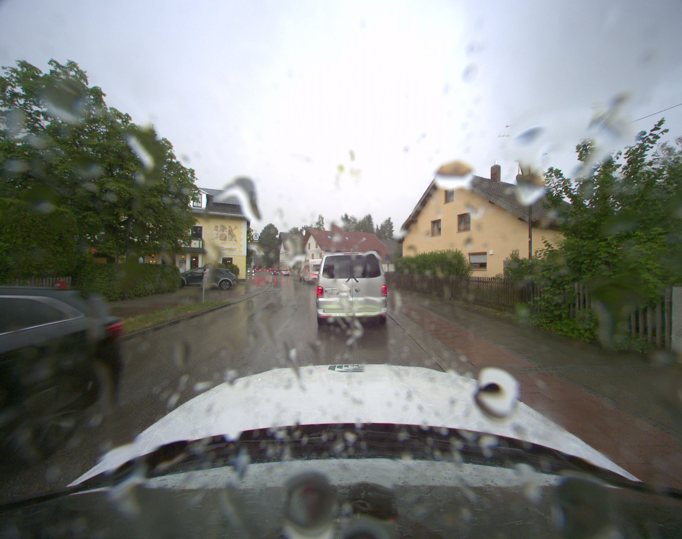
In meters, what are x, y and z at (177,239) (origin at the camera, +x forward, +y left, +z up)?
(12.77, 8.40, 1.43)

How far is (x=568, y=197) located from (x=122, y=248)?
16.7 meters

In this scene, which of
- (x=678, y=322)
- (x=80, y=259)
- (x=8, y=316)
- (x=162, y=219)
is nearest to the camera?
(x=8, y=316)

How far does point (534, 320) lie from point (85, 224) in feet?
50.5

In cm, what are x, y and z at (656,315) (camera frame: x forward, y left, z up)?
(405, -493, -74)

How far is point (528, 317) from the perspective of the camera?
6334mm

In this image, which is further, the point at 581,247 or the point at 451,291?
the point at 451,291

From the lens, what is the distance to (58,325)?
2.29 m

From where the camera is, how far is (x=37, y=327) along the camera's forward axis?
7.43 feet

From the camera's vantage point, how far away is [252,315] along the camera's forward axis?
8.77 m

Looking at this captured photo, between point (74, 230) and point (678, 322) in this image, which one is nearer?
point (678, 322)

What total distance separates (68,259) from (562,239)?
14.4m

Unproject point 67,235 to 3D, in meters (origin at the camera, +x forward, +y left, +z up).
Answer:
(8.48, 9.25, 1.05)

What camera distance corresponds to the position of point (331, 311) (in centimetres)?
620

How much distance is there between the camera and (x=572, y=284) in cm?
541

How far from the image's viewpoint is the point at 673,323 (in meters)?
3.74

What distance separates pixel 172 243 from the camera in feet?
39.3

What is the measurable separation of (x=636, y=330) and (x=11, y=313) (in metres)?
8.10

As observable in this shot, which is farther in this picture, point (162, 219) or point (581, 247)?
point (162, 219)

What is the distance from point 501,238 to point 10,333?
688 inches

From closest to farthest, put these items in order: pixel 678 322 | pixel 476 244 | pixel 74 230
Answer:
pixel 678 322, pixel 74 230, pixel 476 244

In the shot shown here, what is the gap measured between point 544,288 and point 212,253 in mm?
26575

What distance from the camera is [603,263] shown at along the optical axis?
5129 millimetres
